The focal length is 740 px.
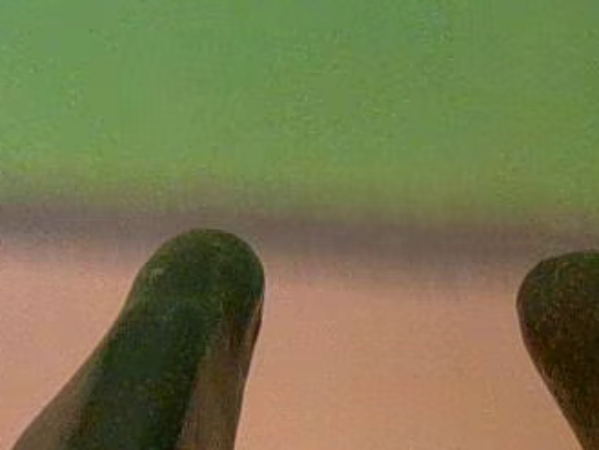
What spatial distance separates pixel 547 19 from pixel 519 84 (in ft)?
0.072

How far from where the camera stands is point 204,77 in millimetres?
240

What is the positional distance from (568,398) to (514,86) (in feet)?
0.463

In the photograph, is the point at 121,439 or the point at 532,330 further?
the point at 532,330

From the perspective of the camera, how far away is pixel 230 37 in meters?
0.228

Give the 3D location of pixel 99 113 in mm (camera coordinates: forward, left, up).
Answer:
(260, 69, 38)

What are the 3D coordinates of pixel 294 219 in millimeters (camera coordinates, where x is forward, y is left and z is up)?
(277, 2, 2)

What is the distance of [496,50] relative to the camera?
209 mm

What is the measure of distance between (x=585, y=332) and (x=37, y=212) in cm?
26.4

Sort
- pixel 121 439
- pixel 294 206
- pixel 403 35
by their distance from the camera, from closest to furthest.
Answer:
pixel 121 439 < pixel 403 35 < pixel 294 206

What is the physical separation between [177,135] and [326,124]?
5.4 cm

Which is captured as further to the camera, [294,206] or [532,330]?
[294,206]

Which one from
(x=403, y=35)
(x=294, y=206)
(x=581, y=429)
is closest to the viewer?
(x=581, y=429)

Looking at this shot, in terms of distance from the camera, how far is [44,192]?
0.296m

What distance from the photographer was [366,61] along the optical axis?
0.727 ft

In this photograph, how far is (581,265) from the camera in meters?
0.088

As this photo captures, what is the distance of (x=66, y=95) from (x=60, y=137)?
2.0 cm

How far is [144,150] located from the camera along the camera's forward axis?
0.268 meters

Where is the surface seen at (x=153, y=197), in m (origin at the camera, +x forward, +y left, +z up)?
(0.285, 0.055, 0.010)

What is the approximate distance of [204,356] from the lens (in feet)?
0.233

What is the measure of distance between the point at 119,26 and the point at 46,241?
0.395 feet

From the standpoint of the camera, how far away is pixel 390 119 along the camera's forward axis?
234 millimetres
